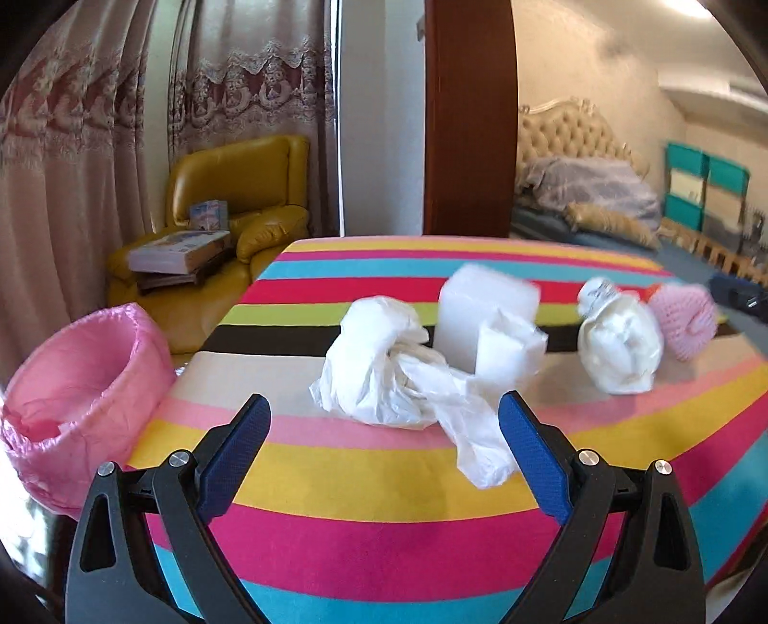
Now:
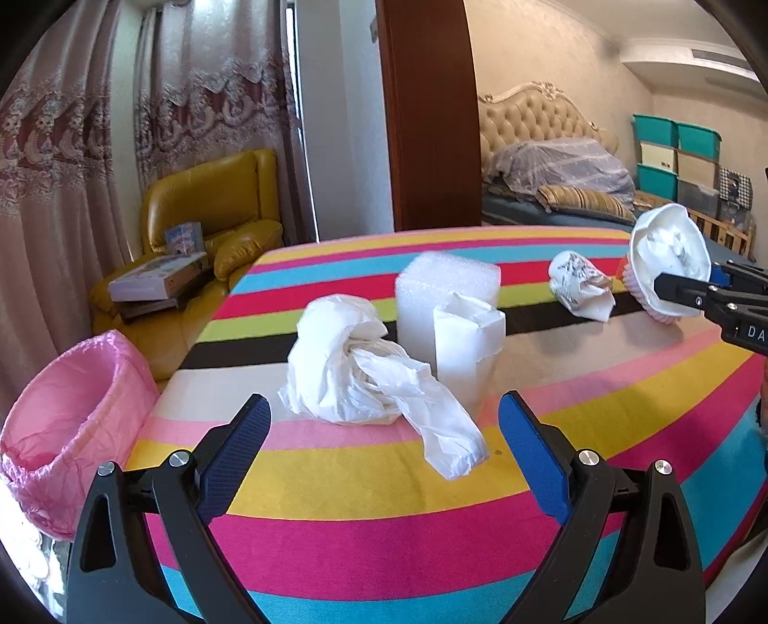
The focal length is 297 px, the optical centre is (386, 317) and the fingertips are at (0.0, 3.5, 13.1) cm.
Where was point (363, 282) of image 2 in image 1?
[399, 283]
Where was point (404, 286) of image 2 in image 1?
[449, 295]
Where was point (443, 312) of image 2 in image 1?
[490, 328]
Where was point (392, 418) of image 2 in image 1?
[426, 425]
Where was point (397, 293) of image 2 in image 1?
[440, 301]
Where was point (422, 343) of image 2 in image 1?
[461, 353]
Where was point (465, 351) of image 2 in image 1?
[507, 368]
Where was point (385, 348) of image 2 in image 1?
[425, 354]
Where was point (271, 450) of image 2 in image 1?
[298, 446]
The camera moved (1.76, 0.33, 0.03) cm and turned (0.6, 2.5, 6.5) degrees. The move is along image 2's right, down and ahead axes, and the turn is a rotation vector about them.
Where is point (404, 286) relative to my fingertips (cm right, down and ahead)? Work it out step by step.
Match in image 1: (449, 295)
Lens distortion: small
Without the rotation = (449, 295) rotated by (-0.6, -2.5, -6.5) degrees = (433, 292)
Parallax in x = 433 - 404 = 29 px
Pixels from centre = 433 - 386 = 47 px
Depth = (focal length · move right - pixels from centre · move ahead) / parallax = (297 · 1.76 - 47 · 0.03) / 29 = (522.72 - 1.41) / 29 = 521.31 / 29 = 18.0 cm
Right of the camera = (x - centre x) · depth / focal length = (404 - 386) · 18.0 / 297 = 1.1 cm
Down from the camera = (y - centre y) · depth / focal length = (286 - 317) · 18.0 / 297 = -1.9 cm
Offset = (right, down, depth) - fingertips = (1.1, -1.9, 18.0) - (0.0, 3.5, 13.1) = (1.1, -5.4, 4.9) cm
Would closing now pinch that exact spot? no
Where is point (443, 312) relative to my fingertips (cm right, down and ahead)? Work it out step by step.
Match in image 1: (490, 328)
Lens distortion: too large to triangulate
Depth by eye ≈ 13.8 cm
Right of the camera = (x - centre x) · depth / focal length = (443 - 386) · 13.8 / 297 = 2.6 cm
Down from the camera = (y - centre y) · depth / focal length = (312 - 317) · 13.8 / 297 = -0.2 cm
Offset = (right, down, depth) - fingertips = (2.6, -0.2, 13.8) - (0.0, 3.5, 13.1) = (2.6, -3.7, 0.7) cm
Would closing now pinch that exact spot? no
